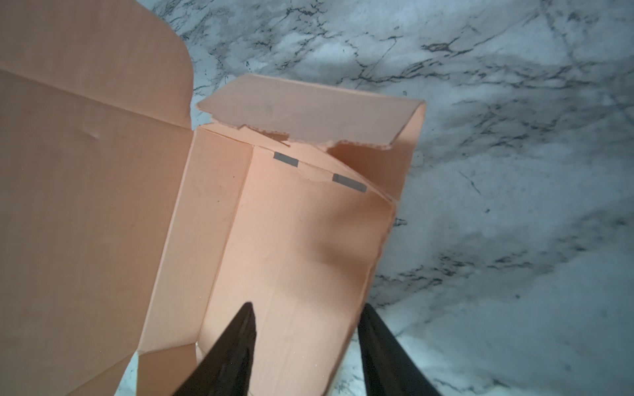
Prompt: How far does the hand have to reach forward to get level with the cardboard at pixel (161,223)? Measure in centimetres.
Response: Approx. 4.0 centimetres

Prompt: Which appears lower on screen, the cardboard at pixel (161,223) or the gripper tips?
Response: The gripper tips

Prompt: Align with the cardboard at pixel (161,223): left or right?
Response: Left

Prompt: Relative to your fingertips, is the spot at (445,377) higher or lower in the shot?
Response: Lower

